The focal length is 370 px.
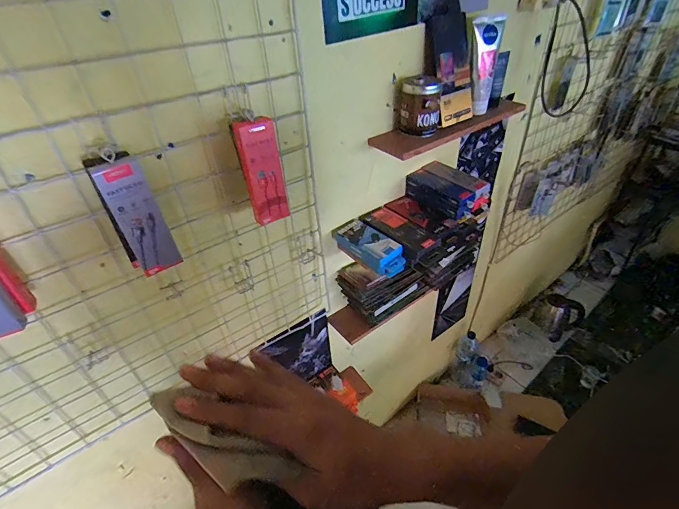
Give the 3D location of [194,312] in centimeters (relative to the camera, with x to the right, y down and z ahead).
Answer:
(-26.1, 10.4, 66.2)

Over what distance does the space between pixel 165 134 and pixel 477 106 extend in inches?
24.89

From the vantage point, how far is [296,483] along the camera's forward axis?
0.260 meters

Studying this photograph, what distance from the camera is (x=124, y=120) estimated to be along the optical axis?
0.463 m

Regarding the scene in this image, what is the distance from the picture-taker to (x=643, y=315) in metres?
2.025

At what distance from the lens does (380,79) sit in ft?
2.267

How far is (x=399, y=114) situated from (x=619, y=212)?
185.6cm

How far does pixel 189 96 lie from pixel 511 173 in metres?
1.039

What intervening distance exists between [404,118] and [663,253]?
2.236 metres

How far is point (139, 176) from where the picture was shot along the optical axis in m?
0.443

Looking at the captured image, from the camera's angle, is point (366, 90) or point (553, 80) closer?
point (366, 90)

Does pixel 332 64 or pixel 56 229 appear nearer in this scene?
pixel 56 229

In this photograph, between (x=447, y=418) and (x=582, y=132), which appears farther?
(x=447, y=418)

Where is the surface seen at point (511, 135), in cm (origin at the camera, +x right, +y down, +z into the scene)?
(50.0, -34.7, 107.6)

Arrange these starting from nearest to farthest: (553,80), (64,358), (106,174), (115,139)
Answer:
(106,174)
(115,139)
(64,358)
(553,80)

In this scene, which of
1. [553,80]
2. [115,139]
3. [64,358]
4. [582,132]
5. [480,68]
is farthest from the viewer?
[582,132]

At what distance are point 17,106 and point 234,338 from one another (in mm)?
506

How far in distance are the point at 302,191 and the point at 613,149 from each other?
60.31 inches

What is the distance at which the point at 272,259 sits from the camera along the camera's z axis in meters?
0.728

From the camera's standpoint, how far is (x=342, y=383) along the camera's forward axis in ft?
3.313

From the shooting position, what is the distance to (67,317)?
0.544m

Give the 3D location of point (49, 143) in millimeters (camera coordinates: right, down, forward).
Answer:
(-337, -129, 429)

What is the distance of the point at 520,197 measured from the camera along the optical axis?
130.1 cm
